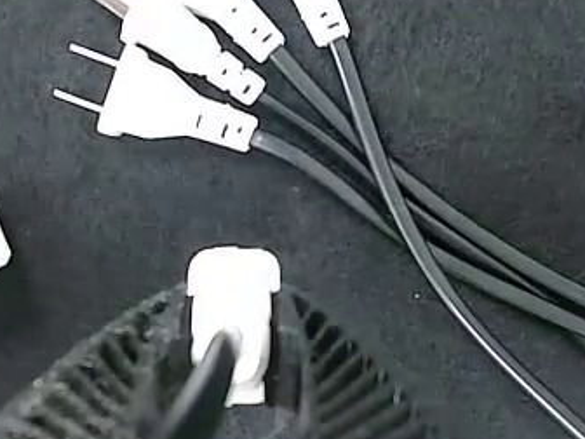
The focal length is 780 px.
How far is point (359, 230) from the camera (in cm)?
20.4
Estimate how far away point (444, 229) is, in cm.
20.2
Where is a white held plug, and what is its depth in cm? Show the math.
Position in the image: (234, 290)
Opposite edges: (190, 322), (270, 328)
Apparent size = √((270 − 190)² + (328 − 322)²) = 80 px
Actual size ≈ 1.3 cm
Distance = focal length × actual size / apparent size = 780 × 1.3 / 80 = 12.7 cm
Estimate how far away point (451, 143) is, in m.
0.202
